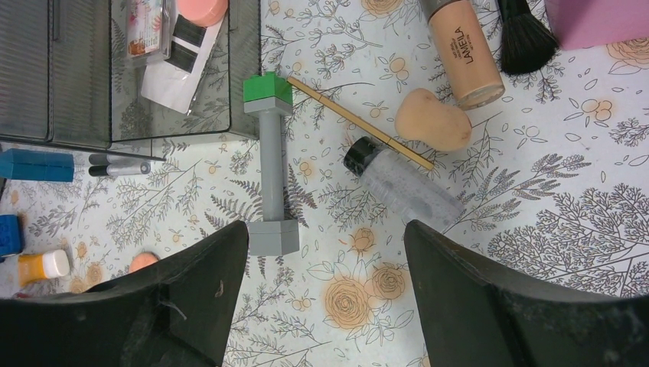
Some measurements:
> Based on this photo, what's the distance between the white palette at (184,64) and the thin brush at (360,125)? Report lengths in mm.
209
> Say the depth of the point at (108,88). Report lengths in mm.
318
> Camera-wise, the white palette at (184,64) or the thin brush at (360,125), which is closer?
thin brush
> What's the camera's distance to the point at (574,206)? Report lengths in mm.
221
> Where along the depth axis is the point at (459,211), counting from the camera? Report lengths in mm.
226
